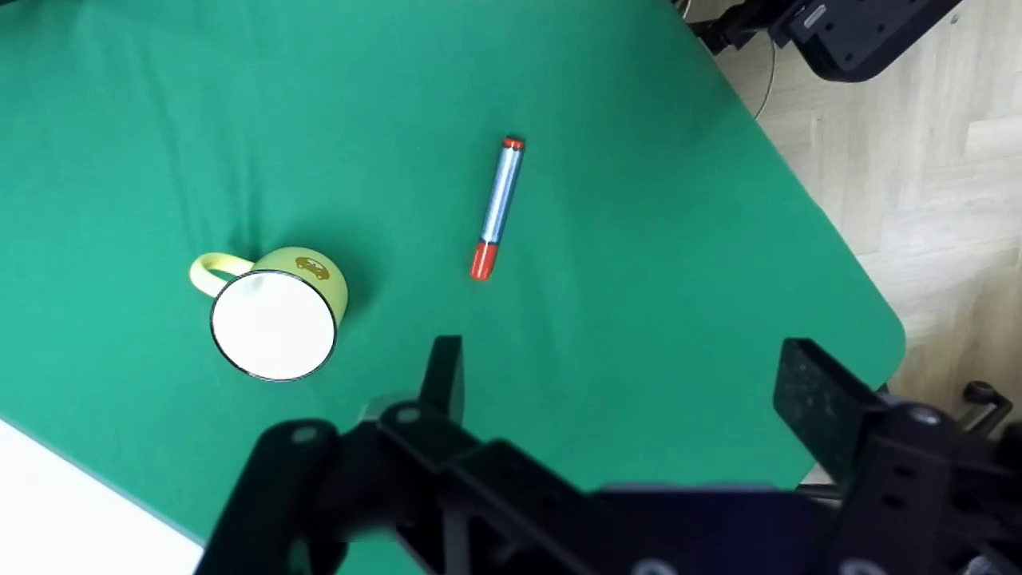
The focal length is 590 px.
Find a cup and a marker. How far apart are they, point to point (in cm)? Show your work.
Cup: at (282, 302), depth: about 45.1 cm
Marker: at (512, 150), depth: about 49.2 cm
Gap across the image: about 21.8 cm
Depth gap = 49.2 - 45.1 = 4.1 cm
Straight-line distance = sqrt(gap across the image^2 + depth gap^2) = sqrt(21.8^2 + 4.1^2) = 22.2 cm
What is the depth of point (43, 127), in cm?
47.0
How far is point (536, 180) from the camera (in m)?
0.519
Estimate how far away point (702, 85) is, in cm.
50.4
